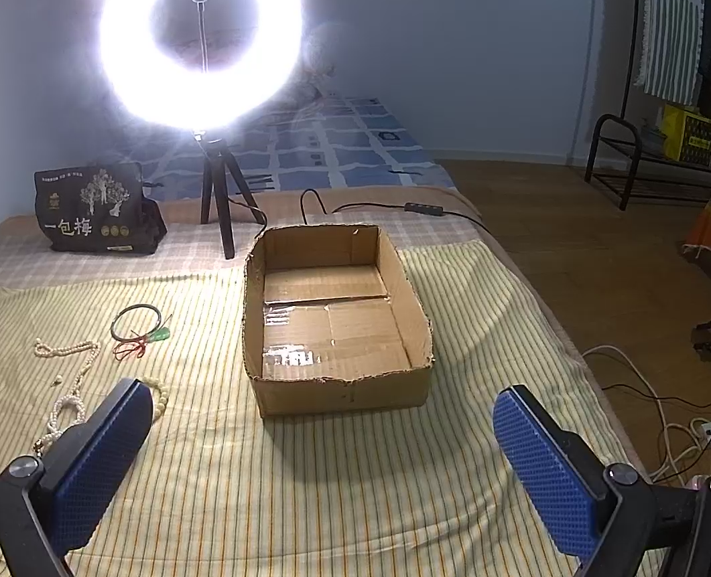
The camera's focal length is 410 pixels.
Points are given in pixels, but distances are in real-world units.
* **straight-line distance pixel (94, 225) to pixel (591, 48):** 231.0 centimeters
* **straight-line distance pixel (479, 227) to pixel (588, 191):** 142.2 centimeters
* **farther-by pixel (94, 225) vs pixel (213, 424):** 20.2 centimeters
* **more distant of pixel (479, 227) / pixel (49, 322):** pixel (479, 227)
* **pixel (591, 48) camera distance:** 164.3 centimeters
